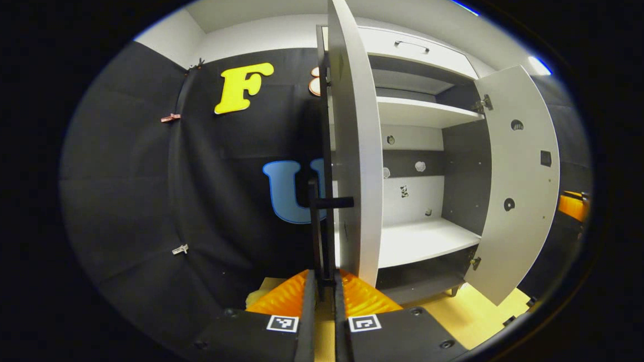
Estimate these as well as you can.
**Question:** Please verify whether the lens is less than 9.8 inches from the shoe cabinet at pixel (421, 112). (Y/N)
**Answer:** Y.

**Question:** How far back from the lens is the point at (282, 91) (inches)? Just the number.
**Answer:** 14.0

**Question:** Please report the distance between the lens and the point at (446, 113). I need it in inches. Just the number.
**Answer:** 6.3

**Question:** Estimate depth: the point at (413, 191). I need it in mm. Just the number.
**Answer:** 282

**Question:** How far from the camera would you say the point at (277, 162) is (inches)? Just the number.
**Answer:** 14.5

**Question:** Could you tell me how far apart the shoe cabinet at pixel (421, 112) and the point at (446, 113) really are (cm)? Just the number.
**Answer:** 3.2

